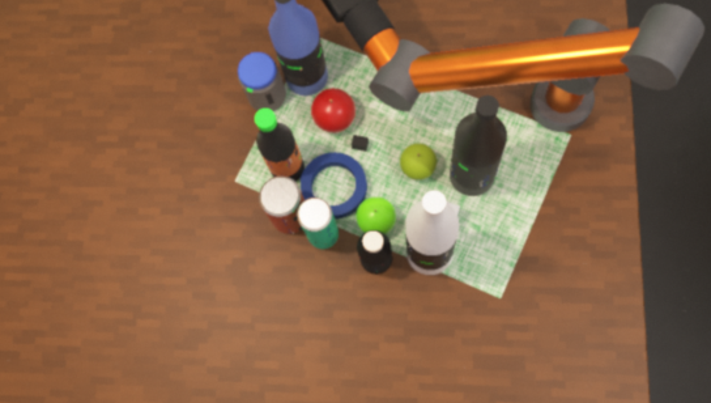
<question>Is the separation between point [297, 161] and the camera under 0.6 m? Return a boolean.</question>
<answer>False</answer>
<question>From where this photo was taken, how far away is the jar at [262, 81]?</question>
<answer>1.36 m</answer>
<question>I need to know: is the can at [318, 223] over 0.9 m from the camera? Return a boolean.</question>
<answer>True</answer>
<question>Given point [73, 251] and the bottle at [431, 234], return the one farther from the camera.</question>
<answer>Point [73, 251]</answer>
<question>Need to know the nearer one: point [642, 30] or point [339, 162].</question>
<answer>Point [642, 30]</answer>
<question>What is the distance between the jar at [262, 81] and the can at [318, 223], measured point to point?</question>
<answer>0.27 m</answer>
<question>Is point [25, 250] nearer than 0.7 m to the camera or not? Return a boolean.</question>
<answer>False</answer>
